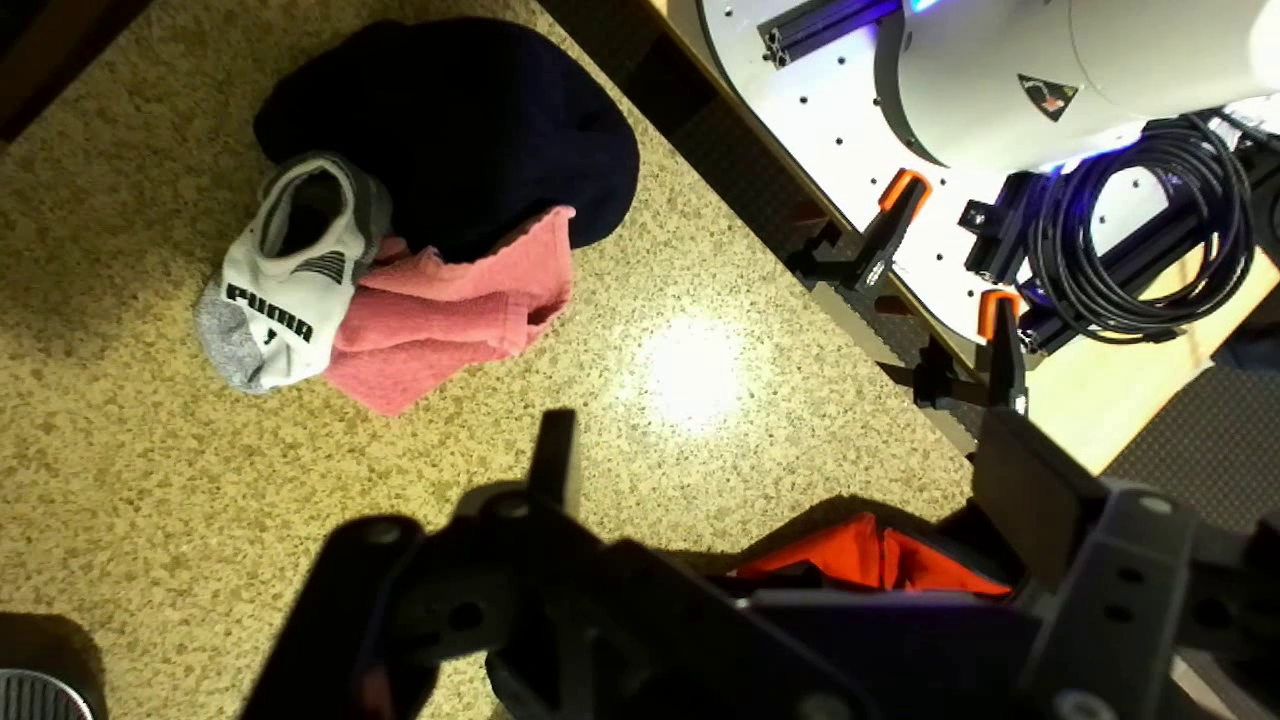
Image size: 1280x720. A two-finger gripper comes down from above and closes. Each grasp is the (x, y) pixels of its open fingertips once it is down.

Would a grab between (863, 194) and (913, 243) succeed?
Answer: Yes

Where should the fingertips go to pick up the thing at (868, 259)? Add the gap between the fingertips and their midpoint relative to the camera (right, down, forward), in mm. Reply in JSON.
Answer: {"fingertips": [[857, 214], [904, 250]], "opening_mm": 46, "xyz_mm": [174, -95, 539]}

